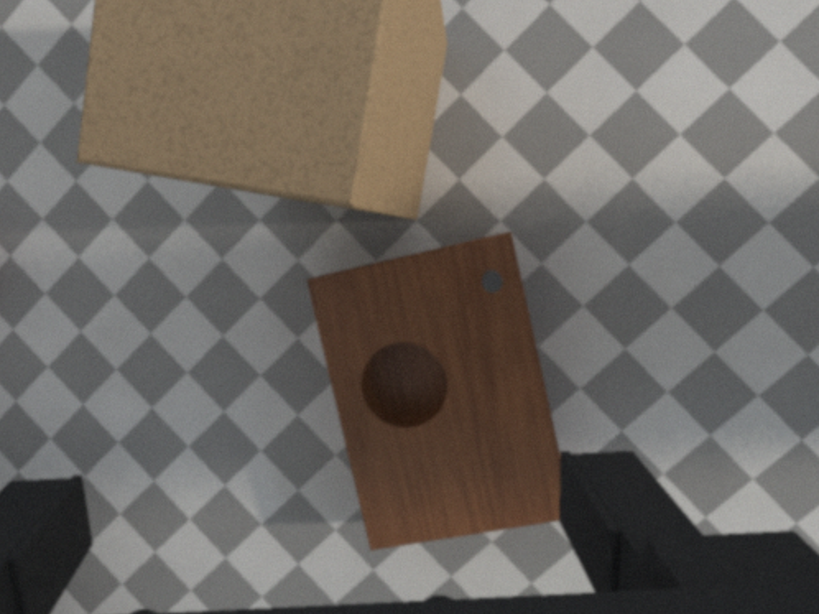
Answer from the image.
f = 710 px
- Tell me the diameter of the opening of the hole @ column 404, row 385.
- Approximately 3.0 centimeters.
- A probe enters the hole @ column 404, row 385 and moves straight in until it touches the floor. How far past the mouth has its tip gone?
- Approximately 1.6 centimeters.
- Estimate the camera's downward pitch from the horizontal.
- Approximately 82°.
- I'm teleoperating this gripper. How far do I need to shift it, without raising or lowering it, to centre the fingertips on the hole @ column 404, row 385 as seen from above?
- Approximately 0.7 centimeters.
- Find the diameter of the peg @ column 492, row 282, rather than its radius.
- Approximately 0.6 centimeters.
